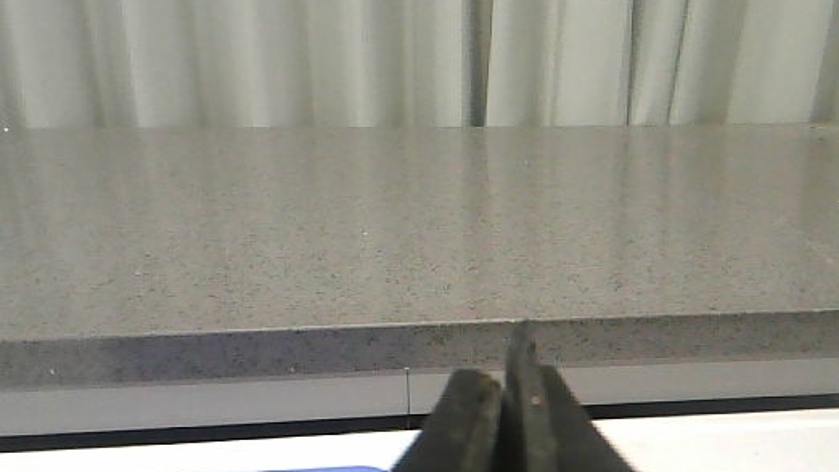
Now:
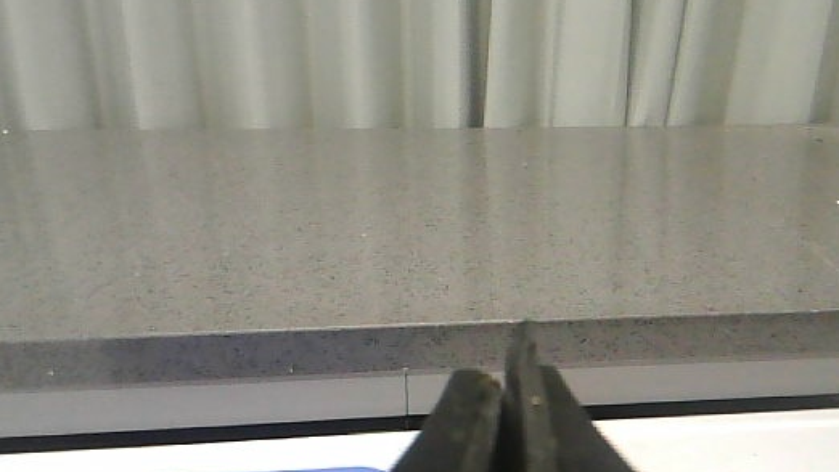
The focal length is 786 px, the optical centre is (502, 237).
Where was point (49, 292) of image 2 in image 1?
[49, 291]
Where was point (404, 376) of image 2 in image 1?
[405, 375]
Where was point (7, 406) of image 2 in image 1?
[7, 405]
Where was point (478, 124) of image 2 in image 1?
[479, 123]
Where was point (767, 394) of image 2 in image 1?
[769, 393]
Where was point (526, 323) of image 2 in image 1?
[527, 322]
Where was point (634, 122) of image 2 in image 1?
[635, 121]
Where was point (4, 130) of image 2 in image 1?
[5, 128]
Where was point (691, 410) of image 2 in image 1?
[693, 409]
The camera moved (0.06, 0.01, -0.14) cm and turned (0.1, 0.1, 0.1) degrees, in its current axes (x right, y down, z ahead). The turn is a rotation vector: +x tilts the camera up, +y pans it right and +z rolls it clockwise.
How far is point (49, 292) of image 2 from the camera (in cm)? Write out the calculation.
Same point in image 1: (49, 291)
Lens distortion: small
Corrected for the turn = (49, 291) rotated by (-0.1, -0.1, -0.1) degrees = (47, 293)
Shift in x = 47 - 49 = -2 px, too small to triangulate
Depth by eye ≈ 64.2 cm
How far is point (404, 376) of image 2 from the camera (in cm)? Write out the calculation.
Same point in image 1: (405, 375)
Lens distortion: small
Corrected for the turn = (405, 375) rotated by (-0.1, -0.1, -0.1) degrees = (404, 377)
Shift in y = 377 - 376 = 1 px, too small to triangulate
Depth by eye ≈ 61.4 cm
